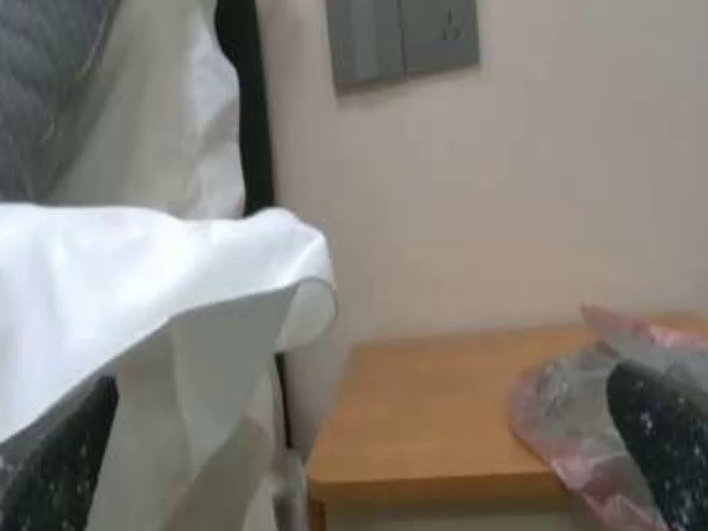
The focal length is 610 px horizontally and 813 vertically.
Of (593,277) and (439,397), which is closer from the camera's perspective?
(439,397)

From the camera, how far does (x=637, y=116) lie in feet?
2.22

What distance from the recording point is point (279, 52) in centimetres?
72.6

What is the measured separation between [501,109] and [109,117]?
16.25 inches

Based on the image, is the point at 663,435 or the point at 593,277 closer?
the point at 663,435

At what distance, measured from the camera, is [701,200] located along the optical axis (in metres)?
0.69

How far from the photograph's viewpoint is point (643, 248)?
2.316ft

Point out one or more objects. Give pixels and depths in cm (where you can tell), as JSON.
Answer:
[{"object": "bag", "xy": [571, 411]}, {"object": "table", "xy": [426, 415], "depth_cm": 53.1}]

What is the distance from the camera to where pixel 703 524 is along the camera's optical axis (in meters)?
0.10

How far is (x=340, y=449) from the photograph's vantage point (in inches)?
19.48

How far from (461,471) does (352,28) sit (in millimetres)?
423

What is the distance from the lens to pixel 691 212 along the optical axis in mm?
690

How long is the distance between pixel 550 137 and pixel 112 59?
45.8cm

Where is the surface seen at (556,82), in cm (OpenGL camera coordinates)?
(21.5, 14.5, -68.1)

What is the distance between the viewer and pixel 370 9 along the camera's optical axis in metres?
0.70

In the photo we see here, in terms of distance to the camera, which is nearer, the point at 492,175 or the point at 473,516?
the point at 473,516

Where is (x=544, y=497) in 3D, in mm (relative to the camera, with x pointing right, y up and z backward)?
(132, -122, -424)

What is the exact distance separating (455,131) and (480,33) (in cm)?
8.2
